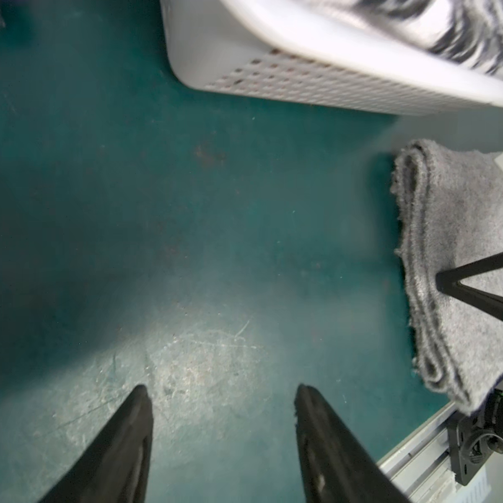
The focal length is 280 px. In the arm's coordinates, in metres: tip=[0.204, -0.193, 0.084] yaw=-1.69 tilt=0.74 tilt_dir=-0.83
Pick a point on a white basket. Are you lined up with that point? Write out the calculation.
White basket: at (393, 74)
Going straight down, the gripper lands at: (160, 350)
Offset right in the picture ≈ 0.061 m
Offset up in the picture ≈ 0.115 m
Picture right, in the arm's axes = (cos(yaw), sin(yaw)) = (cos(-1.69), sin(-1.69)) = (-0.119, -0.993)
Picture up, in the arm's axes = (-sin(yaw), cos(yaw)) = (0.993, -0.119)
Move = offset right × picture right + offset up × picture up = 0.061 × (-0.119, -0.993) + 0.115 × (0.993, -0.119) = (0.107, -0.074) m
Target = tip + move = (0.204, -0.193) + (0.107, -0.074) = (0.311, -0.267) m
Distance to move = √(0.107² + (-0.074)²) = 0.130 m
Lined up (within 0.02 m)? 0.130 ≥ 0.02, so no
